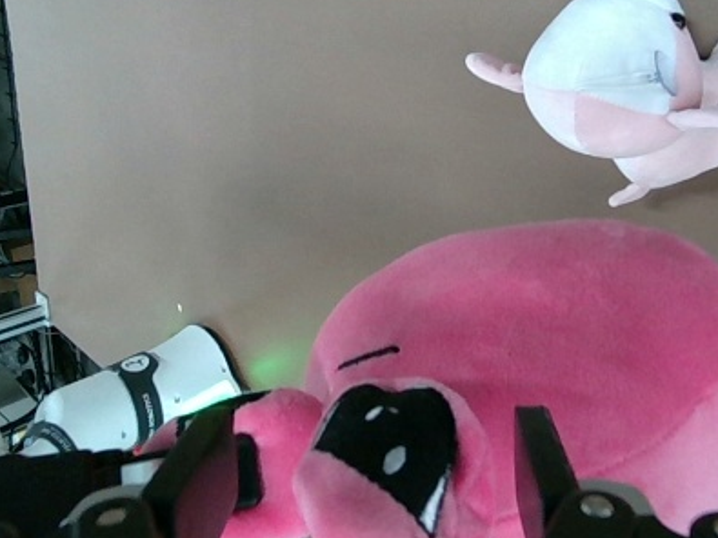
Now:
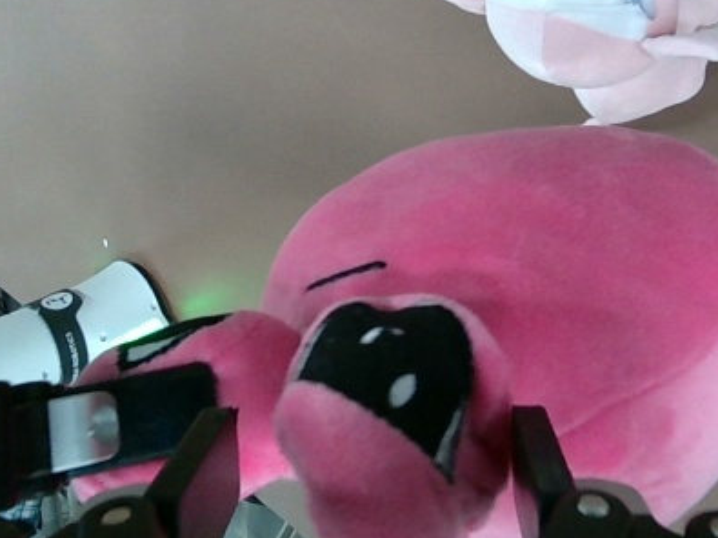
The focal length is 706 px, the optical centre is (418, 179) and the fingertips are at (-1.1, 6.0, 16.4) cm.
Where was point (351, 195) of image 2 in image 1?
[376, 286]
